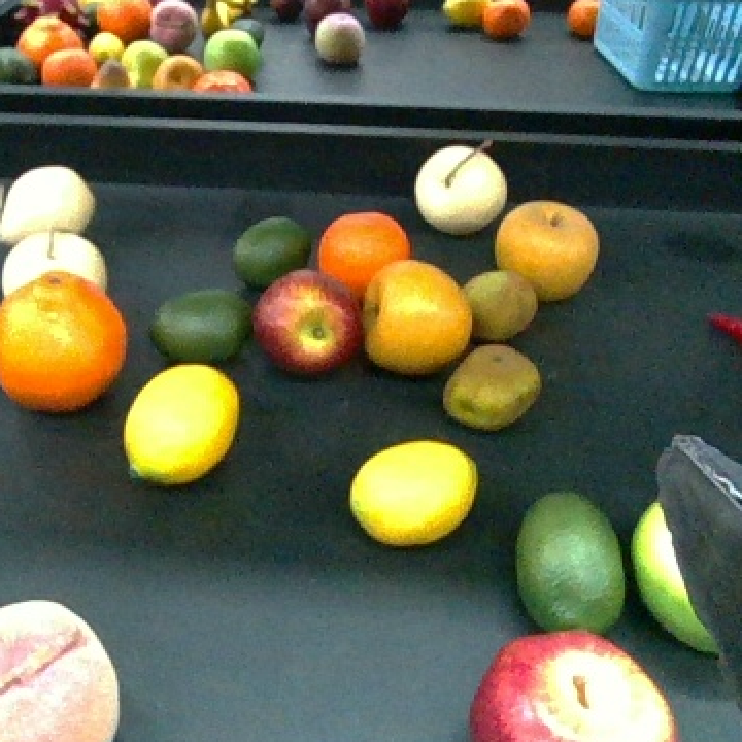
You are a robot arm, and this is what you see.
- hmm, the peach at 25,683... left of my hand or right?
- Left
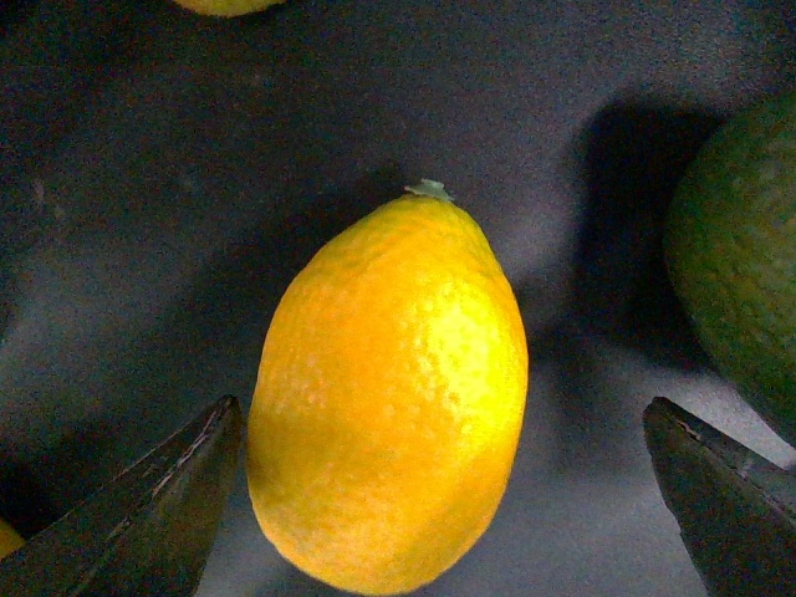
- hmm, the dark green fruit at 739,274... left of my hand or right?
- Right
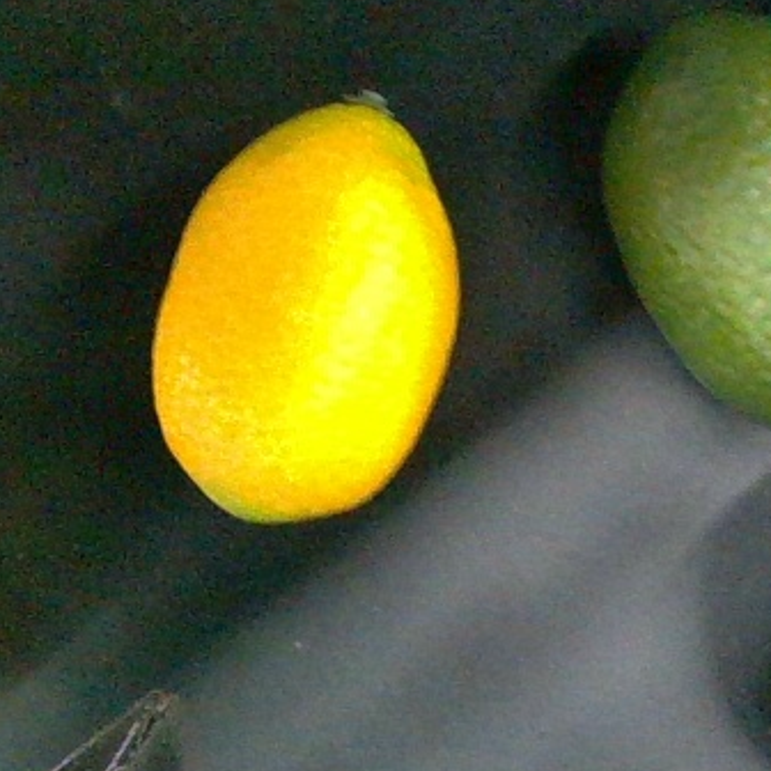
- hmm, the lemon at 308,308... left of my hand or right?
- Left
